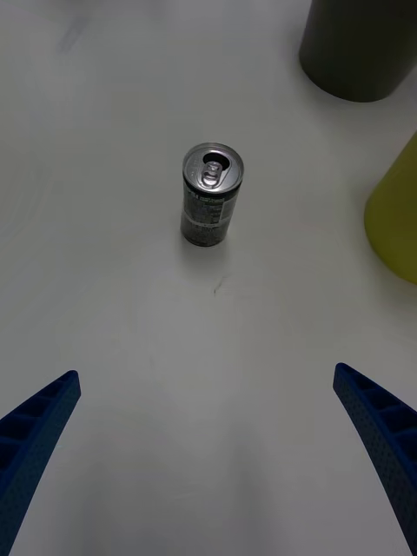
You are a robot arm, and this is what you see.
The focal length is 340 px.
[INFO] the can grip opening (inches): 1.8
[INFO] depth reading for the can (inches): 11.0
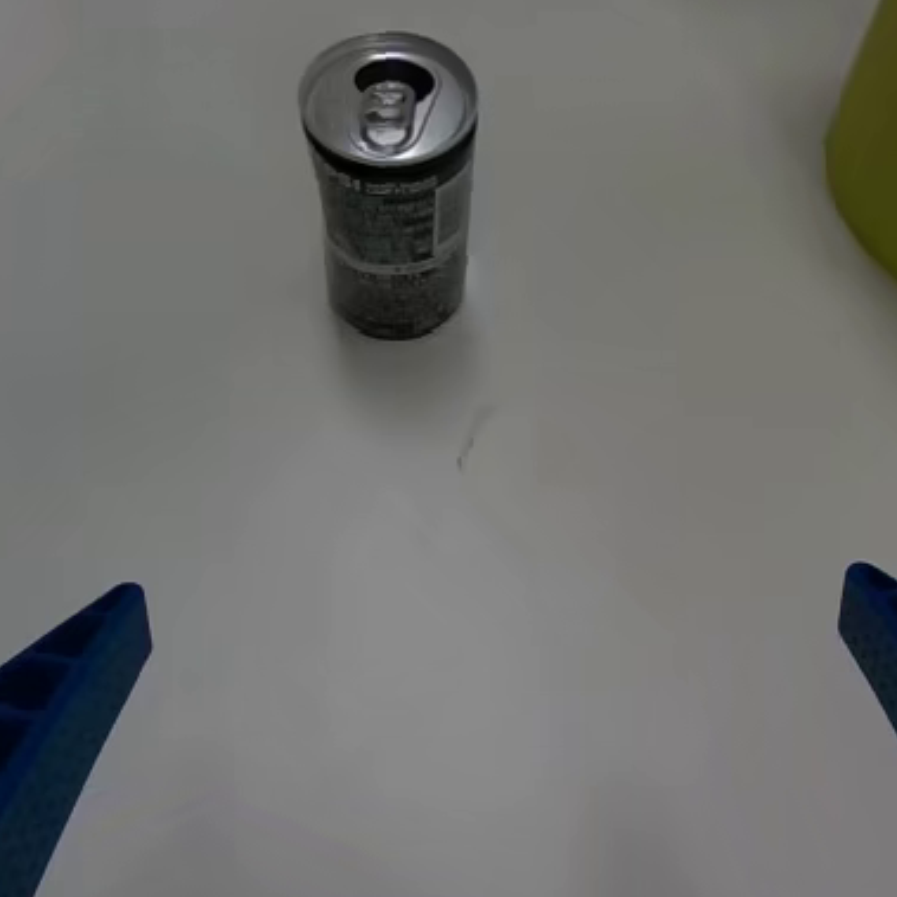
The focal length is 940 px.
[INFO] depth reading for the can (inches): 10.4
